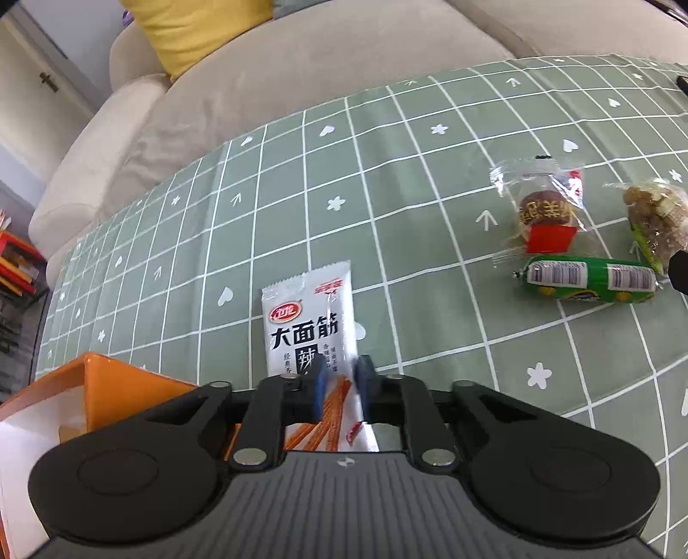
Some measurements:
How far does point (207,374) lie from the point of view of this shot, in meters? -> 0.206
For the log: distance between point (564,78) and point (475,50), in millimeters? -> 124
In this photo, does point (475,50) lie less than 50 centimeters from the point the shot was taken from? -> yes
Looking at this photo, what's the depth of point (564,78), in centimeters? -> 21.3
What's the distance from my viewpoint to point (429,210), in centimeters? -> 20.1
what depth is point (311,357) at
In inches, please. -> 6.8
